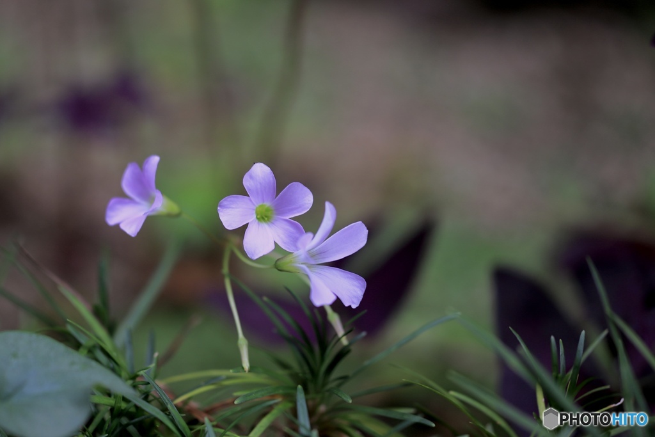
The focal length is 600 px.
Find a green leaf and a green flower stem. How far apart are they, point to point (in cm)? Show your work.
Green leaf: at (623, 360), depth ≈ 16.0 cm
Green flower stem: at (233, 308), depth ≈ 17.8 cm
Gap across the image ≈ 10.7 cm
Depth gap = 17.8 - 16.0 = 1.8 cm
Straight-line distance = sqrt(gap across the image^2 + depth gap^2) = sqrt(10.7^2 + 1.8^2) = 10.9 cm
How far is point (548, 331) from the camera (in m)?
0.217
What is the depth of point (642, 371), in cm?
21.0
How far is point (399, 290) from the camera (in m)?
0.264
